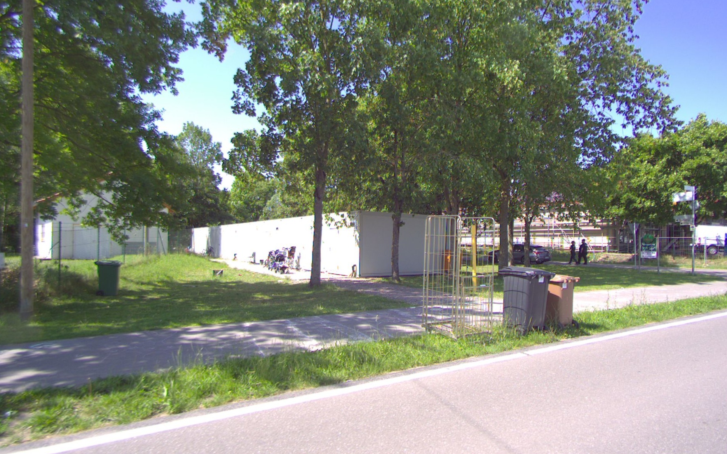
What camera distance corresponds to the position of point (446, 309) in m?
8.24

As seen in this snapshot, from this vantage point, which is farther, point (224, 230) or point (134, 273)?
point (224, 230)

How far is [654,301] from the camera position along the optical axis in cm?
889

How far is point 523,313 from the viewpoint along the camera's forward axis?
6.32m

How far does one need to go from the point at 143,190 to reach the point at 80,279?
4877 millimetres

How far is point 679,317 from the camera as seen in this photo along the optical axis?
25.4 ft

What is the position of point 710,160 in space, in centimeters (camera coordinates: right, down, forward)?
(2202, -405, 2615)

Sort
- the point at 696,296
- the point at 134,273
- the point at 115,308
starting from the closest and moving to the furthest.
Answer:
the point at 115,308, the point at 696,296, the point at 134,273

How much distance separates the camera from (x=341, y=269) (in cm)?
1922

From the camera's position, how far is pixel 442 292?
424 inches

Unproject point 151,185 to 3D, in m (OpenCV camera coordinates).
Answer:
(-6.11, -1.14, 11.60)

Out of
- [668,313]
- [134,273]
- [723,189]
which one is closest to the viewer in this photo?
[668,313]

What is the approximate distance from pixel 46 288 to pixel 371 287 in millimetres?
9028

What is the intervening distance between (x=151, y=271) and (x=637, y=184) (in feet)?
103

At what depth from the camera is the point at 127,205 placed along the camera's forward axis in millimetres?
12476

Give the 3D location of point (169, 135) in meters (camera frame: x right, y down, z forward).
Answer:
(-6.87, -3.09, 14.23)

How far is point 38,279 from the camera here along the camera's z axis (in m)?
10.7

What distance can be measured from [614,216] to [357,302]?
3316 centimetres

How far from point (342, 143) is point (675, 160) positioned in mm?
30420

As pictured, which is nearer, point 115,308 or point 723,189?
point 115,308

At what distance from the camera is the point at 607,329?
6.68 m

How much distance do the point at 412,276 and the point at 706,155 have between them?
76.9ft

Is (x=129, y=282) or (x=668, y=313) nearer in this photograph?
(x=668, y=313)
